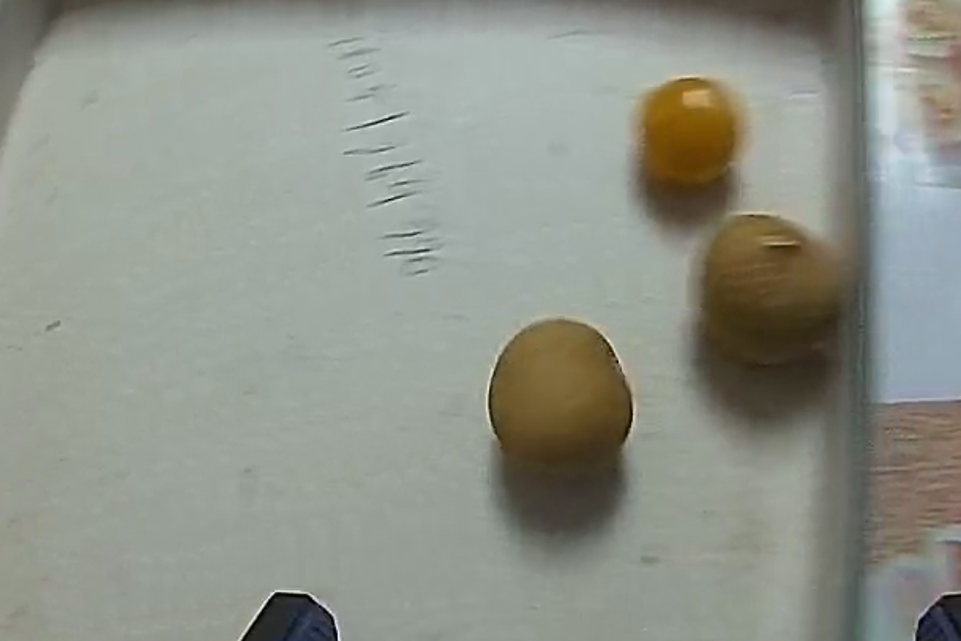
**If you slide a card upward over the picture from the bottom, which of the dull tan round fruit at (562,395) or the small yellow tomato at (688,128) disappears sooner?**
the dull tan round fruit

**Should someone behind the camera, looking the same way, grab the small yellow tomato at (688,128) with their right or left hand if they want to reach across their body?**
left

**To find the small yellow tomato at (688,128) in a copy of this photo rotated 180 degrees, should you look on the right or left?**
left

